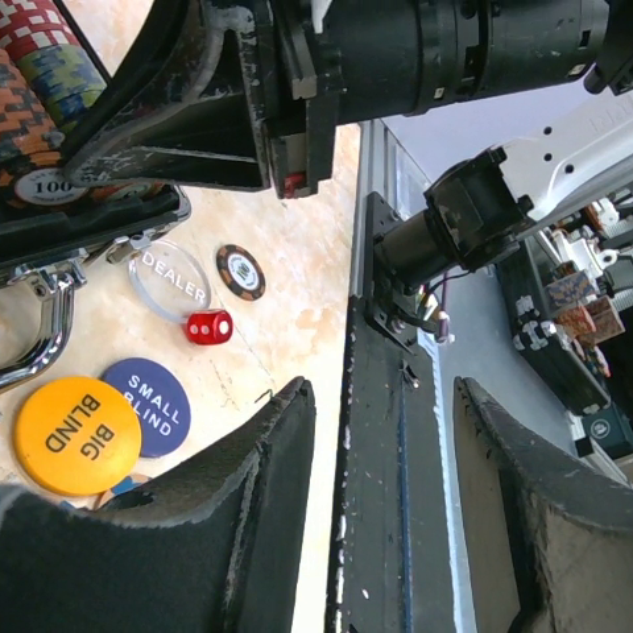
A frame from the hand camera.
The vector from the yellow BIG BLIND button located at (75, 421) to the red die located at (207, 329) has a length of 87 millimeters.
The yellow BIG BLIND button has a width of 48 millimeters.
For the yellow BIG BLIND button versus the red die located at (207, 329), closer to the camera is the yellow BIG BLIND button.
